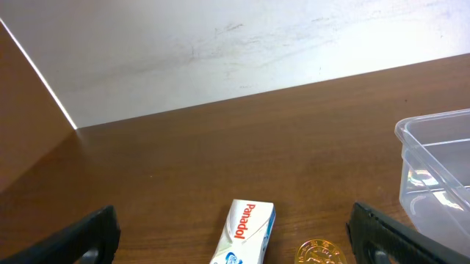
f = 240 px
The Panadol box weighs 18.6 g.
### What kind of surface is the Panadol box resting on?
A brown tabletop

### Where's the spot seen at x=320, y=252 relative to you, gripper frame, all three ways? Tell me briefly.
Roughly 6.8 cm right, 9.8 cm down and 5.7 cm forward.

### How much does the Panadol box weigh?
The Panadol box weighs 18.6 g.

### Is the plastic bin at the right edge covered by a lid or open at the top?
Open at the top

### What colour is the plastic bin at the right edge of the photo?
The plastic bin is a pale greyish white.

